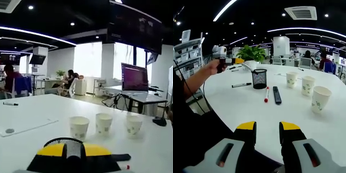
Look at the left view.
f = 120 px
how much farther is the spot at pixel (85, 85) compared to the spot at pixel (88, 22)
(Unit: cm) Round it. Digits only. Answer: 105
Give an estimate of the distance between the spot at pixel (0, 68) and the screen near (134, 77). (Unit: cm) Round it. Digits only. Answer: 596
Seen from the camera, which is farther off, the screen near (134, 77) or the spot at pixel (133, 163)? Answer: screen near (134, 77)
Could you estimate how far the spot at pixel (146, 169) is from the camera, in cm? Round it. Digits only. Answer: 23
